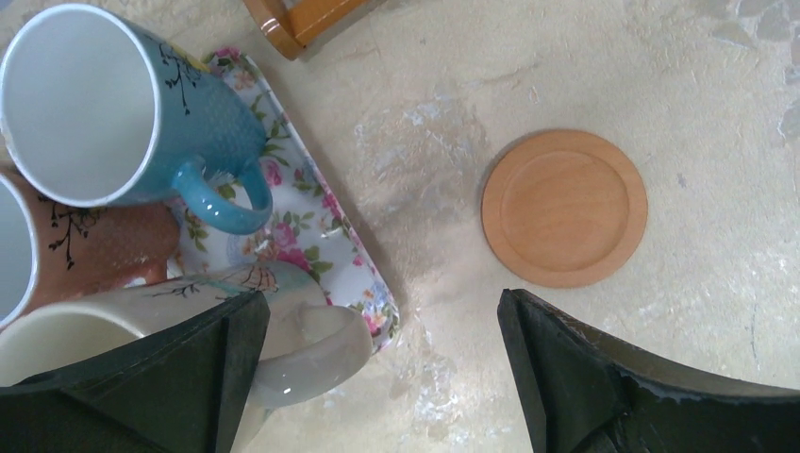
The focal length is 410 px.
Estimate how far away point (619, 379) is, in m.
0.071
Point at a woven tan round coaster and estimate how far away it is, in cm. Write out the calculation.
Location: (565, 197)
Endpoints: (482, 209), (646, 209)
Size in pixels = 646 − 482 = 164 px
Physical size ≈ 8.9 cm
Depth = focal length × physical size / size in pixels = 410 × 8.9 / 164 = 22.2 cm
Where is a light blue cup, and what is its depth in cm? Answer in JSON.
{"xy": [131, 131], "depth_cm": 22.4}
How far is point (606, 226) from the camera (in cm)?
22.6
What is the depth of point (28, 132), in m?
0.179
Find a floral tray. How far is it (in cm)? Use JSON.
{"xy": [307, 238], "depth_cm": 26.3}
